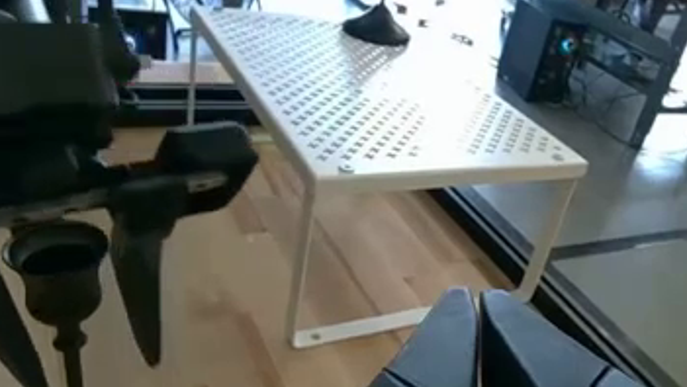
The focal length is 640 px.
Query: Which of the two, point (531, 30) or point (149, 257), is further from the camera?
Result: point (531, 30)
Query: Camera-to-point (592, 81) range in centimetres? Number only.
Result: 361.7
Query: For this image, determine the depth of point (228, 137). Report lengths in centimetres. Number only.
Result: 31.9
Query: How far are point (149, 257) and point (592, 81) from each other in centimetres? Number only.
Result: 373.3
Query: Depth of point (302, 376) from the viewer in centimetres? Number only.
Result: 41.8
Query: Let me know the depth of point (183, 292). Report lengths in centimetres. Number only.
Result: 47.3
Query: Based on this photo, what's the distance between point (302, 376) and point (664, 229) in centimetres? Number only.
Result: 248.2
